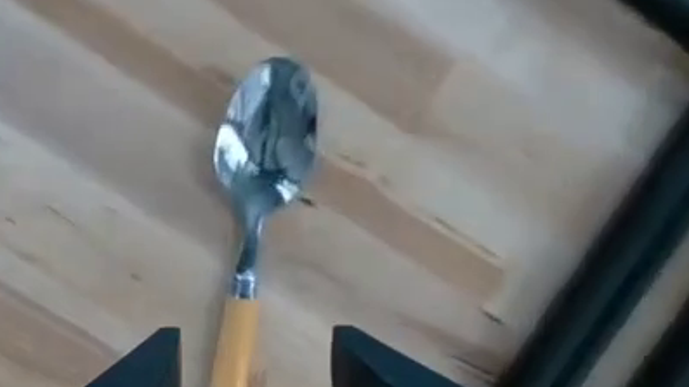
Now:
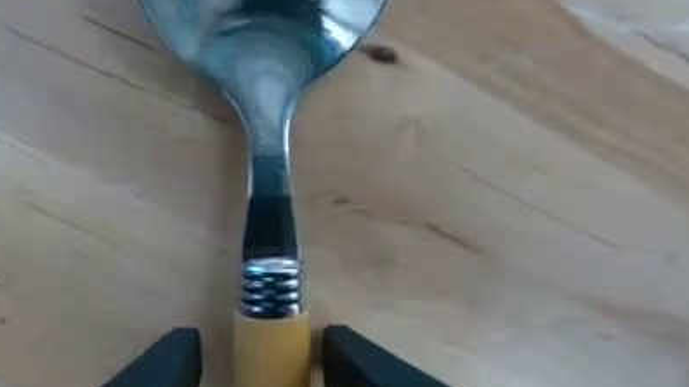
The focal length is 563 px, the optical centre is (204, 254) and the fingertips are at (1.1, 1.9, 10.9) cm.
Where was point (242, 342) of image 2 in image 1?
[228, 309]
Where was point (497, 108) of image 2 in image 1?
[351, 225]
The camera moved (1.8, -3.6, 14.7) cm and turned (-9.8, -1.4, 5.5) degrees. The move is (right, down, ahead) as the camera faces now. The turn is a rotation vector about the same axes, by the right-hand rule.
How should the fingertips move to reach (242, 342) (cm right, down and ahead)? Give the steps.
Match in image 1: (228, 309)
Lens distortion: small
Corrected for the turn = (228, 309) rotated by (9.8, 1.4, -5.5) degrees = (242, 209)
Disparity in y = 209 - 342 = -133 px
Pixels from centre = 209 - 254 = -45 px
Depth = (focal length * move down - pixels from centre * move ahead) / disparity = (563 * (-3.6) - (-45) * 14.7) / (-133) = (-2026.8 - (-661.5)) / (-133) = -1365.3 / (-133) = 10.3 cm
Right of the camera = (x - centre x) * depth / focal length = (242 - 204) * 10.3 / 563 = 0.7 cm
Down from the camera = (y - centre y) * depth / focal length = (342 - 254) * 10.3 / 563 = 1.6 cm
Offset = (right, down, depth) - fingertips = (0.7, 1.6, 10.3) - (1.1, 1.9, 10.9) = (-0.4, -0.3, -0.6) cm
Is that point where the fingertips would close? yes
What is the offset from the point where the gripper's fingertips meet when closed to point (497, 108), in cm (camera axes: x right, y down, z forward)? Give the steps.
Match in image 1: (351, 225)
Lens distortion: small
Corrected for the turn = (351, 225) rotated by (9.8, 1.4, -5.5) degrees = (362, 111)
Disparity in x = 362 - 497 = -135 px
Pixels from centre = 362 - 204 = 158 px
Depth = (focal length * move right - pixels from centre * move ahead) / disparity = (563 * 1.8 - 158 * 14.7) / (-135) = (1013.4 - 2322.6) / (-135) = -1309.2 / (-135) = 9.7 cm
Right of the camera = (x - centre x) * depth / focal length = (497 - 204) * 9.7 / 563 = 5.0 cm
Down from the camera = (y - centre y) * depth / focal length = (108 - 254) * 9.7 / 563 = -2.5 cm
Offset = (right, down, depth) - fingertips = (5.0, -2.5, 9.7) - (1.1, 1.9, 10.9) = (3.9, -4.4, -1.2) cm
Is that point where the fingertips would close? no
